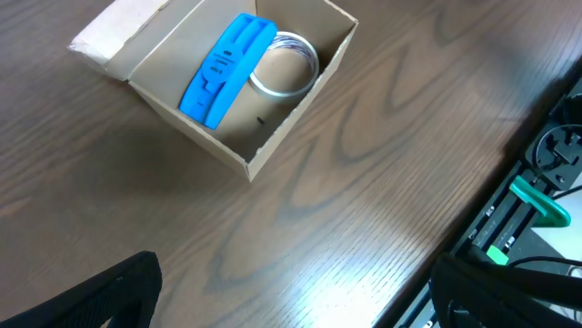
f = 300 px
Query: If you stood in front of the camera facing into its lens, which hand would be on the side of the box at (125, 39): left or right?
Result: right
Query: To get the box at (125, 39) out of the picture by the shortest sideways route, do I slide it right or left?
Result: left
